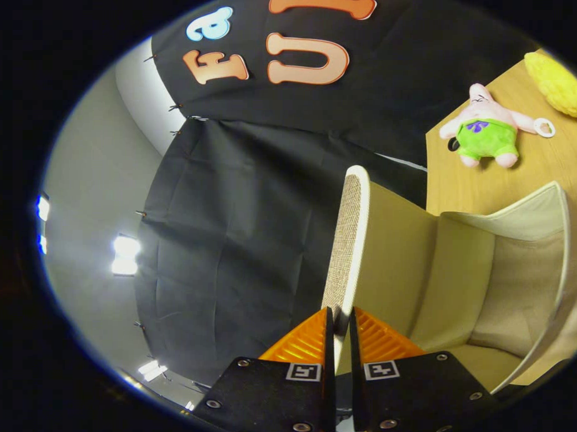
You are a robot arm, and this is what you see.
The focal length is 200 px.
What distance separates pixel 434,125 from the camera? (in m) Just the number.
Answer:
0.626
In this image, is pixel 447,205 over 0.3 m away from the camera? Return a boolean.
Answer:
True
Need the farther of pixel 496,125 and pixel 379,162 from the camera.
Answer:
pixel 379,162
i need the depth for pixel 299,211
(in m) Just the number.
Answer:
0.943
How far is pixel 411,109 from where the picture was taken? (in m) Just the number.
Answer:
0.610
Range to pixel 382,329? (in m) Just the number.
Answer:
0.096
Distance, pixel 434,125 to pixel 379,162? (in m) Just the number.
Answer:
0.382
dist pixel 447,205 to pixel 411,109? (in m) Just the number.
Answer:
0.489
